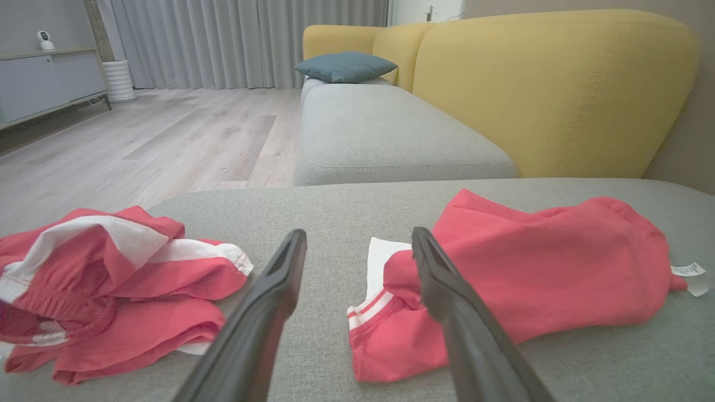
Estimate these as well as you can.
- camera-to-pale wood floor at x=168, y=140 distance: 1705 millimetres
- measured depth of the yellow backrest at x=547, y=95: 639 millimetres
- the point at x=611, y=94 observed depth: 546 millimetres
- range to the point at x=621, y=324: 215 millimetres
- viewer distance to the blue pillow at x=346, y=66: 1572 millimetres
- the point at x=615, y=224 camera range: 246 millimetres
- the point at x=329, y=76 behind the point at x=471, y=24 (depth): 523 millimetres
